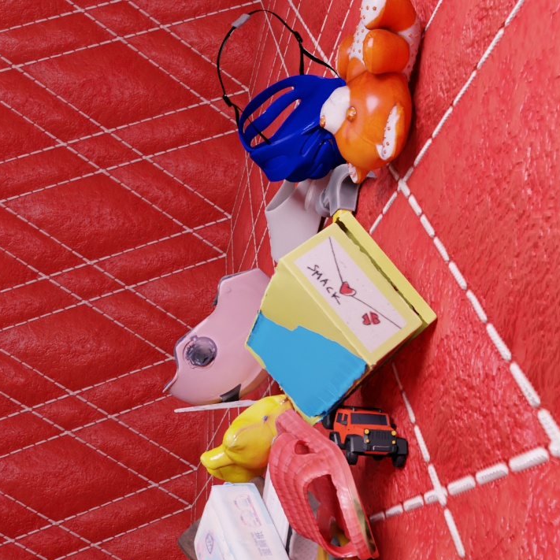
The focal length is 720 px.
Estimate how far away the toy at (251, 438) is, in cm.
112.6
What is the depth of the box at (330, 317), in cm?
67.3
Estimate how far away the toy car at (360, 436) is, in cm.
64.6
